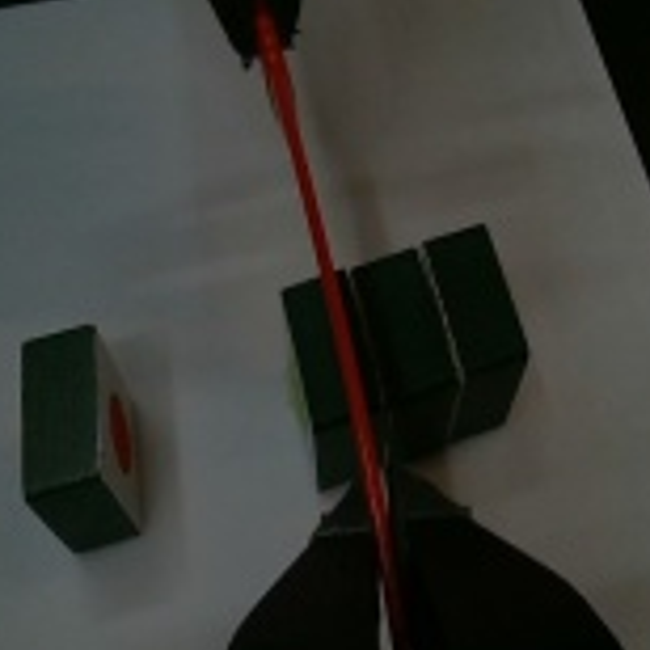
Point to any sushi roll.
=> column 436, row 331
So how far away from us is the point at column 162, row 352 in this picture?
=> roughly 233 mm
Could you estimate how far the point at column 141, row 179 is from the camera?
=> roughly 262 mm
